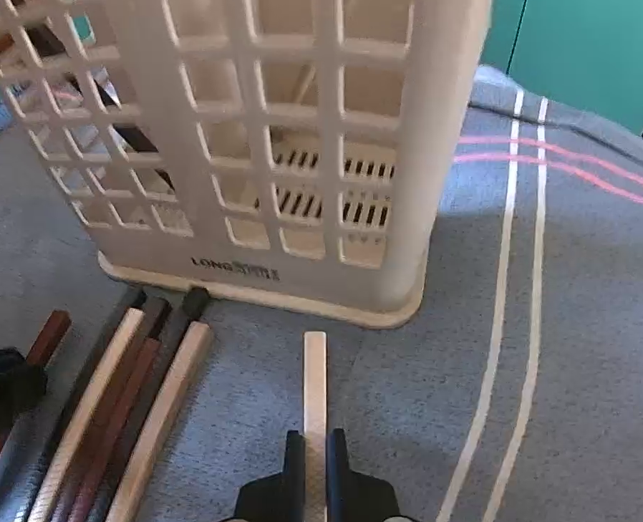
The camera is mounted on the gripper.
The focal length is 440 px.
So how far away from us is the white slotted utensil basket at column 251, row 104 in this picture? Round it. Write numbers in words.
four inches

The white slotted utensil basket at column 251, row 104 is how far from the blue cloth at column 573, row 312? Round it. Write numbers in words.
five inches

what is distance of the white chopstick at column 313, row 384 to the camera
Round it. Write numbers in words.
five inches

What's nearer the camera in this picture, the spot at column 387, row 57 or the blue cloth at column 573, row 312?
the spot at column 387, row 57

